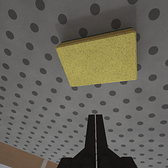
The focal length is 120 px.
In the depth comparison of the surface at (42, 78) and the sponge near (100, 58), the closer one is the sponge near (100, 58).
The z-distance from the camera to the surface at (12, 101) is 31.4 cm.
The photo places the surface at (113, 136) at a depth of 32.3 cm.
In camera coordinates, the surface at (144, 29) has a depth of 16.3 cm.
Weighing the surface at (71, 139) against the surface at (148, 138) for camera distance, the nearer is the surface at (148, 138).
From the viewpoint of this photo, the surface at (14, 20) is 19.4 cm away.
